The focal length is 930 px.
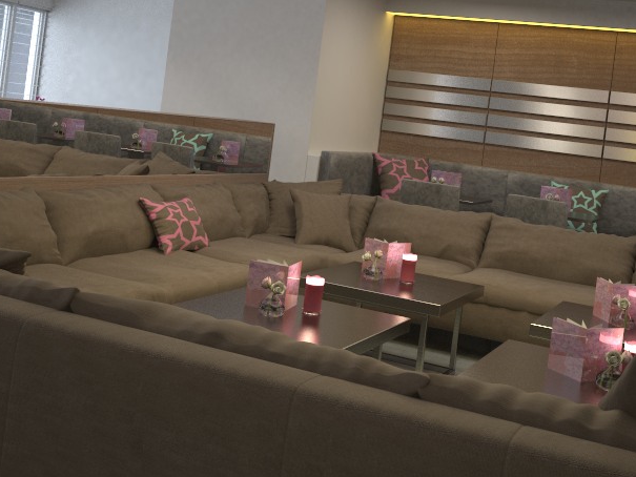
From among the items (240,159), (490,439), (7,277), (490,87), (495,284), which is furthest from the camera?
(490,87)

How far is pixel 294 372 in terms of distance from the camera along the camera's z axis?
178 cm

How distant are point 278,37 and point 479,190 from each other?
1.93 metres

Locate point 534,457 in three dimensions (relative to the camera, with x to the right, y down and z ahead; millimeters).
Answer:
(342, 342, 1513)

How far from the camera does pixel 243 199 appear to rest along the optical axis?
5.14m

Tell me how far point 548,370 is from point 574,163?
14.0ft

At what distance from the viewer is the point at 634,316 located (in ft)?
12.4

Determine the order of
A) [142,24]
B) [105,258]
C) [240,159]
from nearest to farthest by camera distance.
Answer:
[105,258] → [240,159] → [142,24]

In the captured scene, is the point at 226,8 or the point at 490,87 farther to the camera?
the point at 490,87

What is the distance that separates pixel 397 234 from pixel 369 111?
2308mm

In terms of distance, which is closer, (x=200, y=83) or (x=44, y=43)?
(x=200, y=83)

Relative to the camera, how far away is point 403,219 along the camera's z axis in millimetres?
5204

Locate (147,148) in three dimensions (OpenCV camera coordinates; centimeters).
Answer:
(-86, -46, 474)

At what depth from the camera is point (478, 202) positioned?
6.17 m

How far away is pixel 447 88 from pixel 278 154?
5.33ft

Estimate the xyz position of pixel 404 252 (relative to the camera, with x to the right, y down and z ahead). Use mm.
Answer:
(392, 62, 4255)

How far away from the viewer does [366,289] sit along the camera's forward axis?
388 cm

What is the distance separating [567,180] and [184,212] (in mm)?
3412

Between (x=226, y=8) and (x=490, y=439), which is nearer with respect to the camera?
(x=490, y=439)

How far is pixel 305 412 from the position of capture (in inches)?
65.8

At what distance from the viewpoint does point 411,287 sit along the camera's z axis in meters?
4.06

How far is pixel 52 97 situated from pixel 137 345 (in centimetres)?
1194

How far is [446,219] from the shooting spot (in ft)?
16.8
